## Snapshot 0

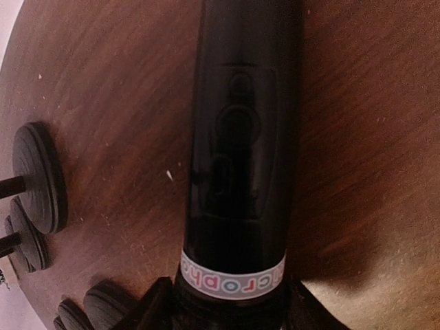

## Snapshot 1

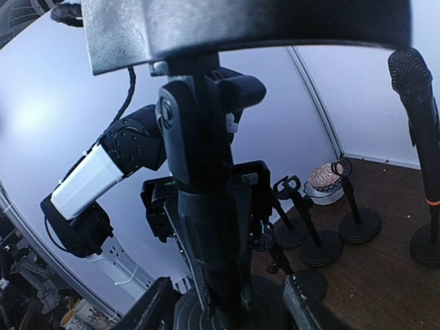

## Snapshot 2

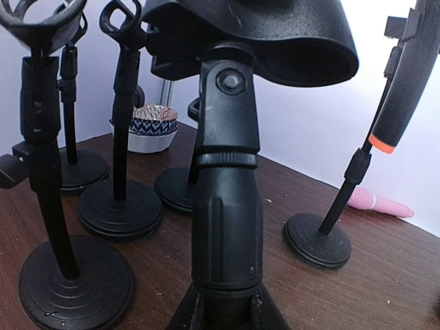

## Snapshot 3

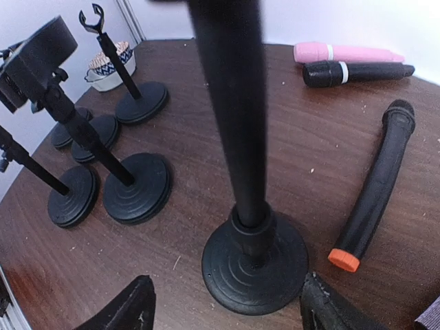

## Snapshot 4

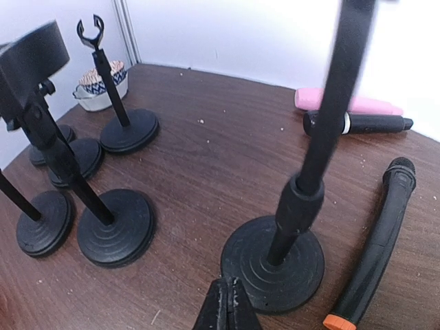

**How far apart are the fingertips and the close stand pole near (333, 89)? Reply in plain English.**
Close to 9.2 cm.

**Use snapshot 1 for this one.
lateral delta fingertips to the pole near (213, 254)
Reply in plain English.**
0.6 cm left.

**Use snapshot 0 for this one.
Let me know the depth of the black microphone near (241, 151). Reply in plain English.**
That's 6.3 cm.

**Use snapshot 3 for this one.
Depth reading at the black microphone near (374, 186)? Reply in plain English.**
I'd estimate 21.4 cm.

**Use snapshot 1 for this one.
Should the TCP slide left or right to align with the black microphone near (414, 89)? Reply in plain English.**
Right.

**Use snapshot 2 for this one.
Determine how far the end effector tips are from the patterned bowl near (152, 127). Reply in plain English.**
approx 36.9 cm

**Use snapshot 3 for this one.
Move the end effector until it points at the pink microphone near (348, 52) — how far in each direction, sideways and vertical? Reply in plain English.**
Just 22.8 cm right and 13.3 cm up.

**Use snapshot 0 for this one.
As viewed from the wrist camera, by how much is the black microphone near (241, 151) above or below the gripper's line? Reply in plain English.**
6.5 cm up relative to the gripper axis.

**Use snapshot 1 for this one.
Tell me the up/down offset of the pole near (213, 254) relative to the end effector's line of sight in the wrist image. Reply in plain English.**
Looks like 1.1 cm up.

